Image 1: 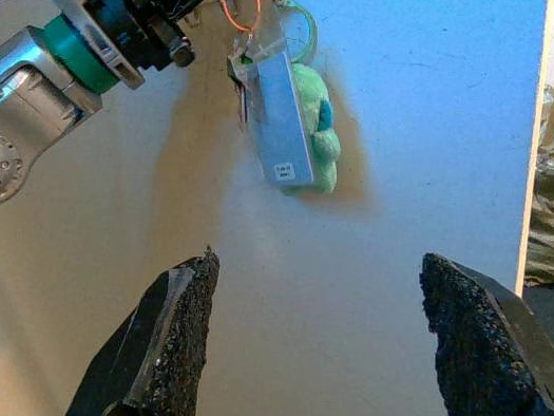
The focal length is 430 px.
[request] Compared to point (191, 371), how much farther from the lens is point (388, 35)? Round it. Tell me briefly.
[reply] About 18 centimetres further away.
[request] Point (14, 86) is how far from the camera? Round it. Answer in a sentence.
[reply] Point (14, 86) sits about 23 centimetres away.
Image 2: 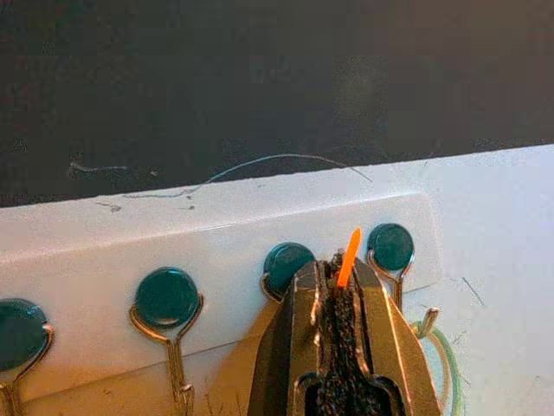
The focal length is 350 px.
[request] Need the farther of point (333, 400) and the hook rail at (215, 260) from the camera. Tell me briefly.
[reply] the hook rail at (215, 260)
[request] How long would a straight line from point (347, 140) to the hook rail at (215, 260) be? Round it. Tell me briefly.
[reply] 7 centimetres or so.
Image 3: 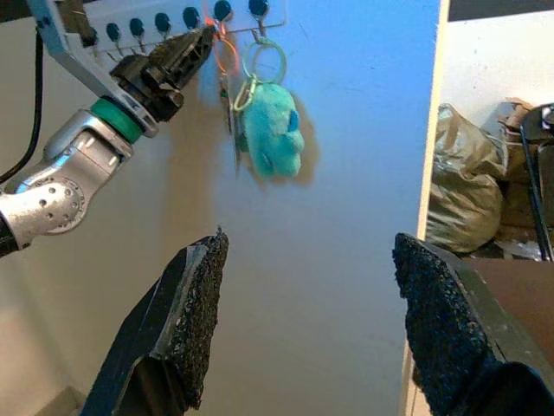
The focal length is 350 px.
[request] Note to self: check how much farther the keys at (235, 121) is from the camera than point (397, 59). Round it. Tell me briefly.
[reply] Around 9 centimetres deeper.
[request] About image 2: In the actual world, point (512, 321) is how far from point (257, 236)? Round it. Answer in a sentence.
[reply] It comes to 13 centimetres.
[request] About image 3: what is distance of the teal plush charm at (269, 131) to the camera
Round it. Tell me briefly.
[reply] 34 centimetres, roughly.
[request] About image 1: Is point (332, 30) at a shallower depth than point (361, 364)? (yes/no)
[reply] yes
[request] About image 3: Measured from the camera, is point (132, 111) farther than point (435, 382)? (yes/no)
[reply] yes
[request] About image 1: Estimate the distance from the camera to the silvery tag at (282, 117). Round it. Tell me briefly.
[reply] About 30 centimetres.
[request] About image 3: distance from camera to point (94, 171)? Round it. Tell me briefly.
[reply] Depth: 29 centimetres.
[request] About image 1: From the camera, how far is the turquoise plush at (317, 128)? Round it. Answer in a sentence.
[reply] I'd say 30 centimetres.
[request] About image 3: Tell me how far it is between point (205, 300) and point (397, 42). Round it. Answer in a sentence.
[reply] It comes to 28 centimetres.
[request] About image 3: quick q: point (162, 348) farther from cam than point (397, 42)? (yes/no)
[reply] no
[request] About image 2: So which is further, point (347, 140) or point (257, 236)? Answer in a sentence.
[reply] Point (347, 140) is further.
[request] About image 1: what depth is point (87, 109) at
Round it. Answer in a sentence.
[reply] Its depth is about 26 centimetres.
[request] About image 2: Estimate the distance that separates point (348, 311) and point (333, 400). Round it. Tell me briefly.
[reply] Around 2 centimetres, point to point.
